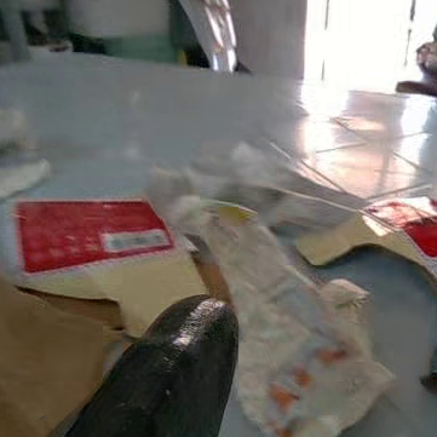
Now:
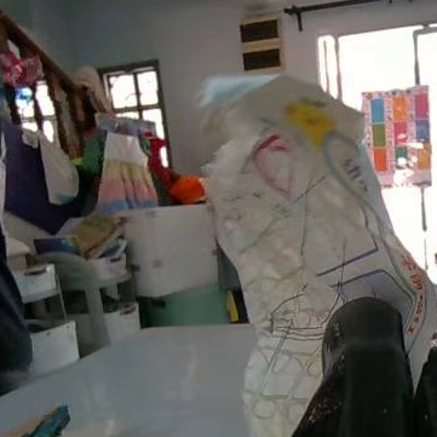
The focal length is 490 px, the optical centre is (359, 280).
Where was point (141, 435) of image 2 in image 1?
[65, 145]
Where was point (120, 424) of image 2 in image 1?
[41, 132]
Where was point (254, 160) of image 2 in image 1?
out of view
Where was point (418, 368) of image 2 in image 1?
on the gripper
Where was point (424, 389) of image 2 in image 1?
on the gripper
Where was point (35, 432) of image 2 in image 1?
out of view
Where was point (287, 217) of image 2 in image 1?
out of view
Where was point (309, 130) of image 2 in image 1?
out of view
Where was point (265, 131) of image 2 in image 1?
out of view
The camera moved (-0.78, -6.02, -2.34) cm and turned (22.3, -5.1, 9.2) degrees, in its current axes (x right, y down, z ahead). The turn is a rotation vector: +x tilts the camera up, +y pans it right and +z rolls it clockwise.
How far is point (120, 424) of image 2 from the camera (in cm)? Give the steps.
In image 1: (41, 132)
Lens distortion: small
Without the rotation = (41, 132) rotated by (-22.3, 5.1, -9.2) degrees = (102, 374)
Parallax in y = 374 - 424 = -50 px
Pixels from centre = 374 - 280 = 94 px
Depth = (focal length × move down - pixels from centre × move ahead) / parallax = (490 × (-6.02) - 94 × (-2.34)) / (-50) = (-2949.8 - (-219.96)) / (-50) = -2729.84 / (-50) = 54.6 cm
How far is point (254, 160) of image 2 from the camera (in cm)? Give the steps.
In image 1: out of view, so can't triangulate
Estimated depth ≈ 12.4 cm
